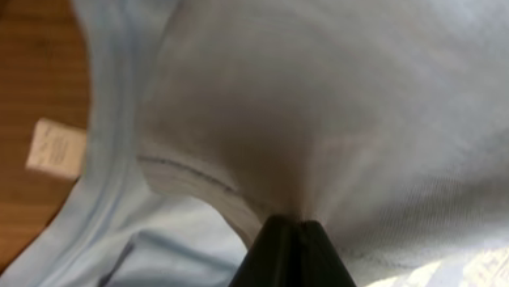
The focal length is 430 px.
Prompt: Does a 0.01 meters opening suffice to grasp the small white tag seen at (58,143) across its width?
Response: no

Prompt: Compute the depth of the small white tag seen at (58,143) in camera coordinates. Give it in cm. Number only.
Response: 20.1

